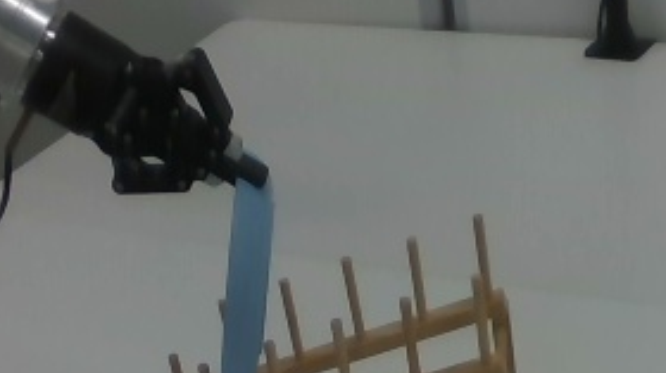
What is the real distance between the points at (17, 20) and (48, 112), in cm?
6.9
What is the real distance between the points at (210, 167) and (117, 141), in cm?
6.9
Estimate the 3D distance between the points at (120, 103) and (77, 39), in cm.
5.6
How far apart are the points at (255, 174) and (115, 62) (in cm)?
12.9
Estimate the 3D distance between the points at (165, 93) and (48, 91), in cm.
8.1
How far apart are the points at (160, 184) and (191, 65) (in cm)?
10.2
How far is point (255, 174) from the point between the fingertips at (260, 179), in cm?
1.4
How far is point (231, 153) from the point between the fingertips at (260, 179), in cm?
3.2
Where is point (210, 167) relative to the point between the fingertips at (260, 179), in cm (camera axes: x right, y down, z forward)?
-3.6, -0.7, -1.2
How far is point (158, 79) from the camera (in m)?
1.02
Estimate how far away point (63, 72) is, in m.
0.99
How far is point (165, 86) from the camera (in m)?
1.02
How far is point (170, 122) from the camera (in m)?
1.03
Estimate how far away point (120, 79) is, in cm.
101.8
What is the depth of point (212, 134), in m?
1.05
